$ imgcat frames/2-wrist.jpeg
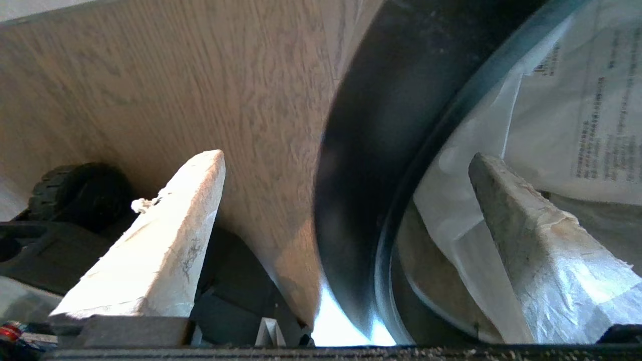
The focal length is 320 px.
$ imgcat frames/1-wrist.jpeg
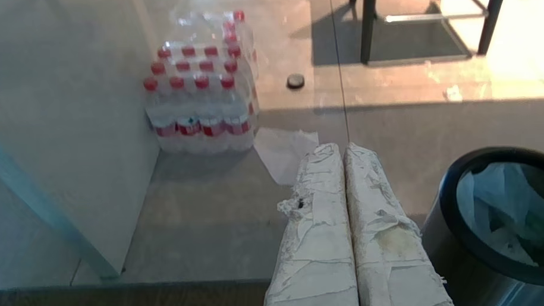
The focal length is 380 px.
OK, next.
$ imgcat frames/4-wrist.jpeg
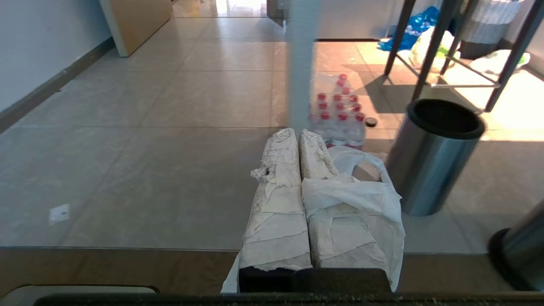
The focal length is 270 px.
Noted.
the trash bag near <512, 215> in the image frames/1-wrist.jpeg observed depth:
21.9 inches
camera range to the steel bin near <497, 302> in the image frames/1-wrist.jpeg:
17.6 inches
